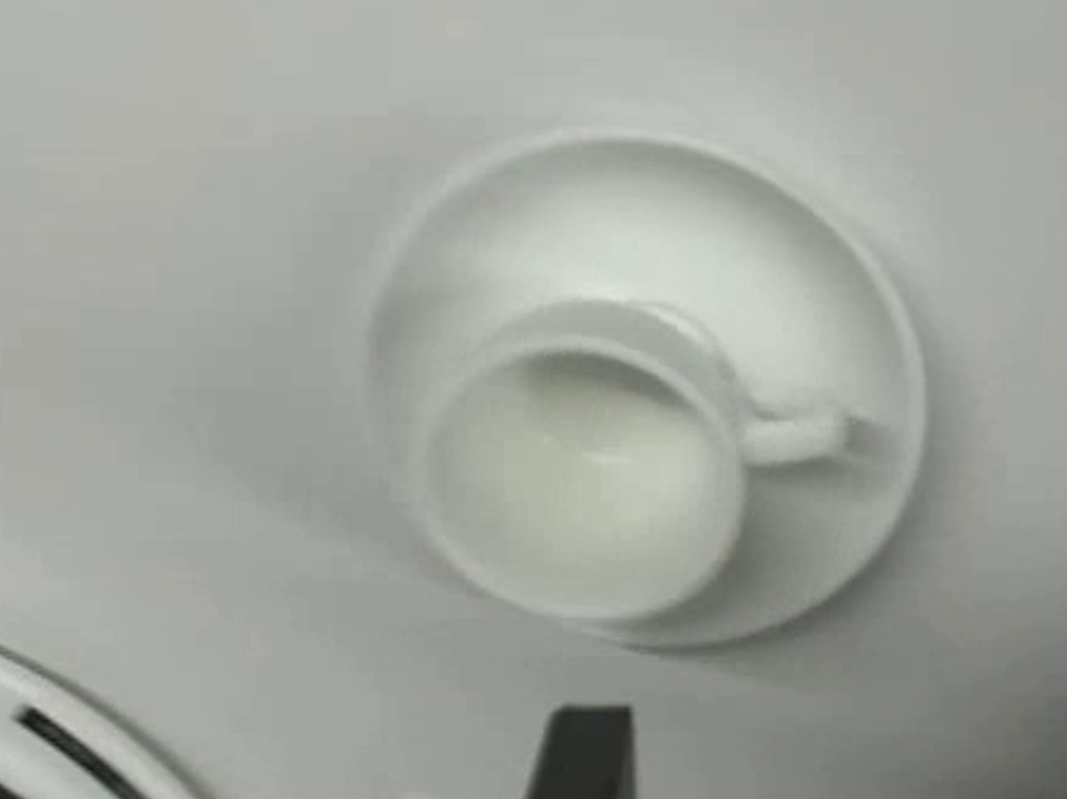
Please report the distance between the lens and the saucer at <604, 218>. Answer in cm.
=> About 37.2 cm.
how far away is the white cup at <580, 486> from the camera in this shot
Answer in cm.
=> 37.3 cm, roughly.
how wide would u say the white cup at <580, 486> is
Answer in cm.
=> Something like 7.0 cm.
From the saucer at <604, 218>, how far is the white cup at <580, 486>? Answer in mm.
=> 57 mm
